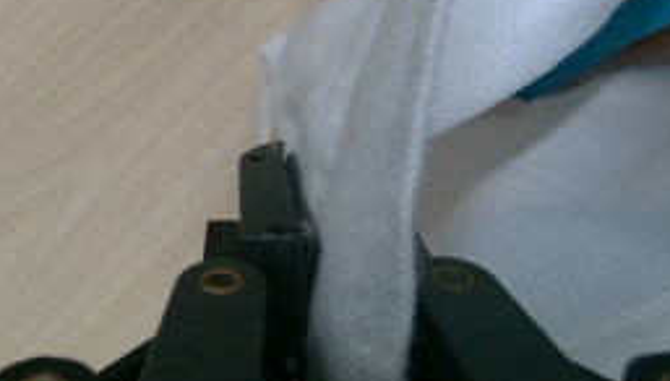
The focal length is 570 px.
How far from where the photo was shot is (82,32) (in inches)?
9.87

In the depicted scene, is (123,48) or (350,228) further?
(123,48)

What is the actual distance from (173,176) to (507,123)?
0.141m

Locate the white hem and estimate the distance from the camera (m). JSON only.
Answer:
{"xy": [368, 267], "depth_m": 0.078}

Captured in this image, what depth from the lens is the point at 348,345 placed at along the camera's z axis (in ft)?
0.254

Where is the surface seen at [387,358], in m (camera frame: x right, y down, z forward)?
(0.006, 0.021, 0.073)

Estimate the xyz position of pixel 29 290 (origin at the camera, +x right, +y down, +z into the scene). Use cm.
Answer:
(-13.5, 4.5, 23.8)

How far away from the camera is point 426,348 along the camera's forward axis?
2.81 inches

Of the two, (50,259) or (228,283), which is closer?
(228,283)

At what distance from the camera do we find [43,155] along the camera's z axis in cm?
24.3

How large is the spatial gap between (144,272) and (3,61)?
0.400ft

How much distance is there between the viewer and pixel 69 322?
239mm

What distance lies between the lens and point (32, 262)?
9.42 inches

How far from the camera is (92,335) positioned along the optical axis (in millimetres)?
239

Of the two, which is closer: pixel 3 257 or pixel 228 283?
pixel 228 283

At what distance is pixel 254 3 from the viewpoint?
0.259 m

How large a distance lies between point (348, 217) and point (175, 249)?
17.9cm
